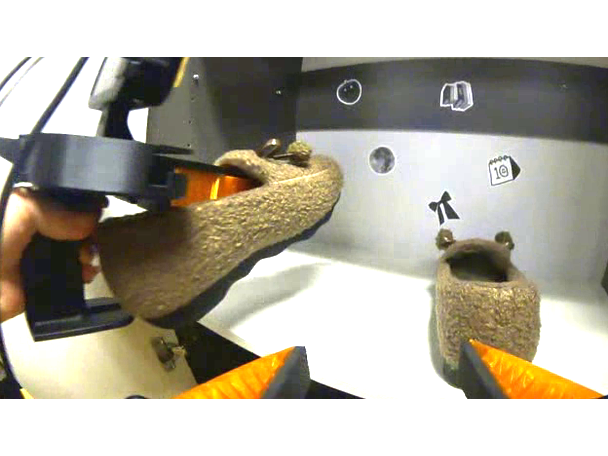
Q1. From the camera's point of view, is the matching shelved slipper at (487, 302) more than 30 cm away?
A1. No

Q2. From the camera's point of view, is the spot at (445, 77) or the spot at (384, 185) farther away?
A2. The spot at (384, 185)

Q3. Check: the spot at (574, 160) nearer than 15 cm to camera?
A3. No

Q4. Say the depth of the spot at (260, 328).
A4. Around 27.1 cm

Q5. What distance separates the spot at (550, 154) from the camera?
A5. Around 28.0 cm

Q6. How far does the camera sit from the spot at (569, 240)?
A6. Around 28.4 cm

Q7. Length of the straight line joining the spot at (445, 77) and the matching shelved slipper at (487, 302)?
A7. Around 34.9 cm

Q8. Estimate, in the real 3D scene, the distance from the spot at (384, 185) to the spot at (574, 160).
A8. Around 26.6 cm

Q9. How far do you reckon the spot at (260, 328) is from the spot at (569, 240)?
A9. Around 37.7 cm

